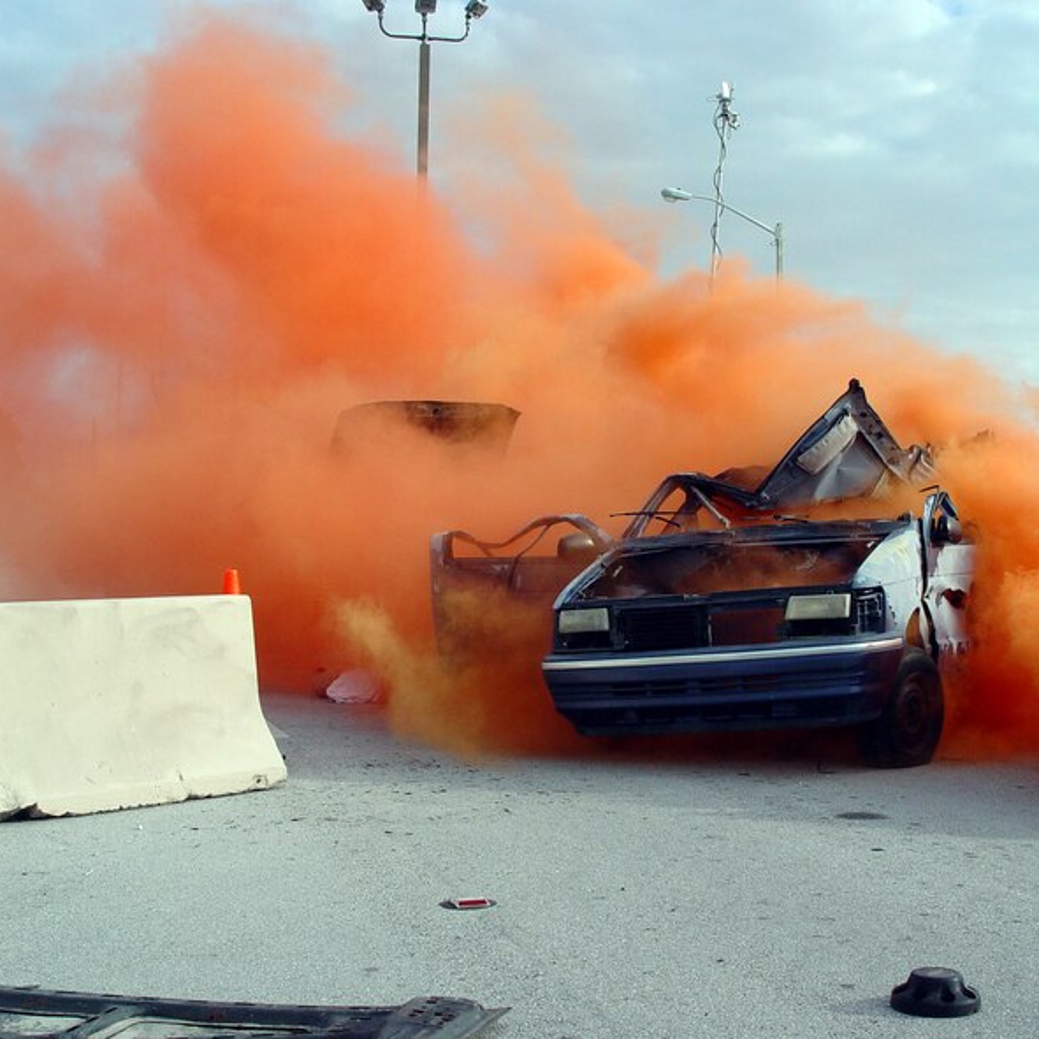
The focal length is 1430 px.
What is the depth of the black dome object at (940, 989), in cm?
407.4
